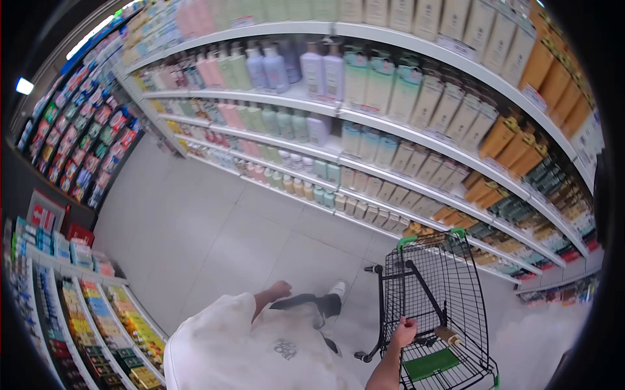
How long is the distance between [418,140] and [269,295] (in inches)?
29.65

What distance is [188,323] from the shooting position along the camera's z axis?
7.57 inches

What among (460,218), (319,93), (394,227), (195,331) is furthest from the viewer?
(394,227)

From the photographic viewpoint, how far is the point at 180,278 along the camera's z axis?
62.85 inches

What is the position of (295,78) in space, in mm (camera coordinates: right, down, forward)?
(-38, -520, 741)

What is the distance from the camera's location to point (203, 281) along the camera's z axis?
62.10 inches

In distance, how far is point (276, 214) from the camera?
170.5cm

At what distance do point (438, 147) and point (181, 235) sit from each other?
2120mm

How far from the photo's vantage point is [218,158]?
1.709m

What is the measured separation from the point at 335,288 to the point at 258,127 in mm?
1169

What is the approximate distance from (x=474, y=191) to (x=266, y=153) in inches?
50.82

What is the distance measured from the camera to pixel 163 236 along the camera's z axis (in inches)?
67.43

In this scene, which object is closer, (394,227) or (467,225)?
(467,225)

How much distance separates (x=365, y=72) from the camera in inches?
20.30

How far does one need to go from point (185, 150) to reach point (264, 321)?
2256mm

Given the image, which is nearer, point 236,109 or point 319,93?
point 319,93

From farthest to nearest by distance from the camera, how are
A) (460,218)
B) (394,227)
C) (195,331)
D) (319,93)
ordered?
(394,227)
(460,218)
(319,93)
(195,331)

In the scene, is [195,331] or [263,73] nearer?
[195,331]

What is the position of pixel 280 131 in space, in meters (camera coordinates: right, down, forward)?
(-0.119, -0.351, 0.973)

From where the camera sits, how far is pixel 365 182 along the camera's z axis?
1.083 m

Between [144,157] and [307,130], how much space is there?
2.597m

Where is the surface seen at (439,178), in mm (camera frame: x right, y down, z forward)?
(582, -93, 720)

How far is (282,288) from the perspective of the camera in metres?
0.668
